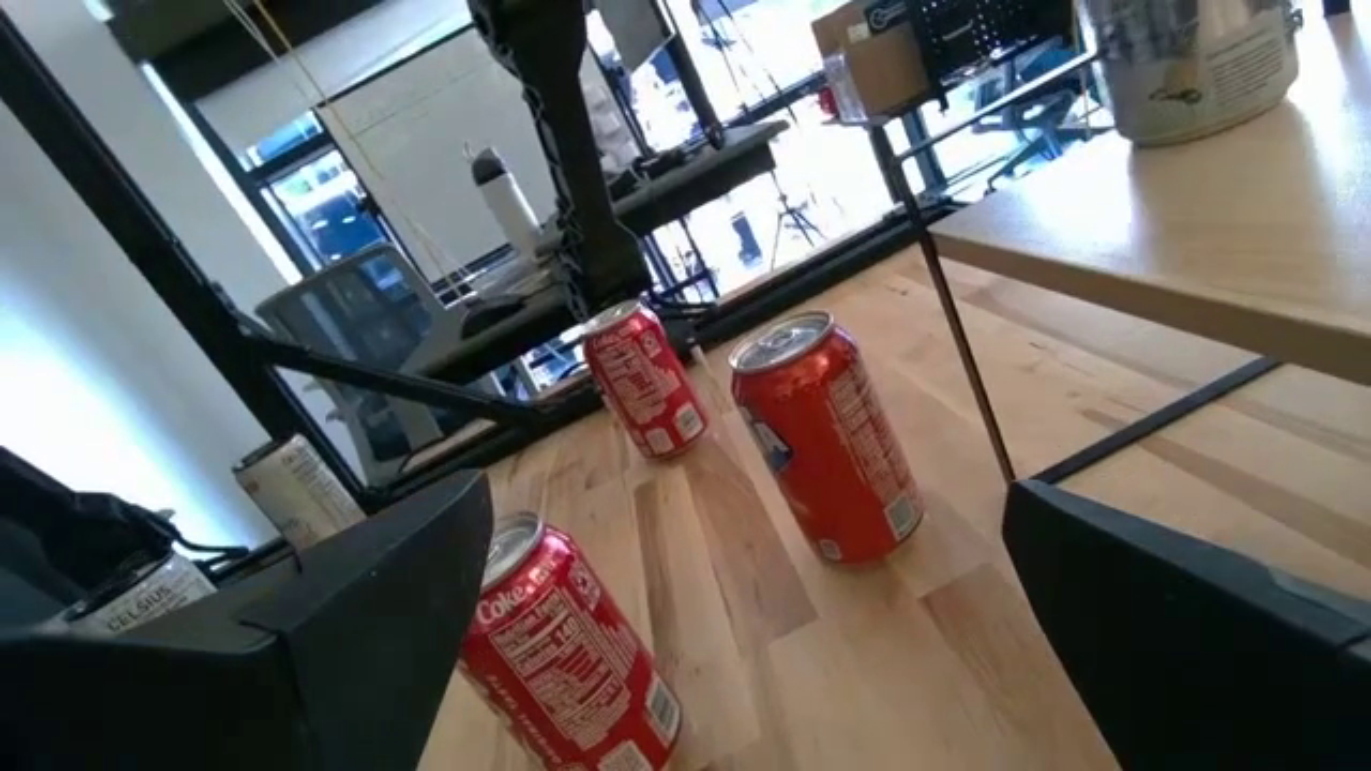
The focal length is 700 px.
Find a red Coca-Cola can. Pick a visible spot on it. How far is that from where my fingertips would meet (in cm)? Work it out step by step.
Where the fingertips would meet: pixel (768, 507), depth ≈ 10.9 cm
Red Coca-Cola can: pixel (630, 356), depth ≈ 53.7 cm
Forward = object depth - fingertip depth = 53.7 - 10.9 = 42.8 cm
Right of the fingertips ≈ -6.4 cm
Down from the fingertips ≈ -4.3 cm
Distance = √(forward² + right² + down²) = √(42.8² + (-6.4)² + (-4.3)²) = 43.5 cm
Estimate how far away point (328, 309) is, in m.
2.30
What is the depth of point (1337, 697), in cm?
6.0
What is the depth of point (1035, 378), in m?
0.44
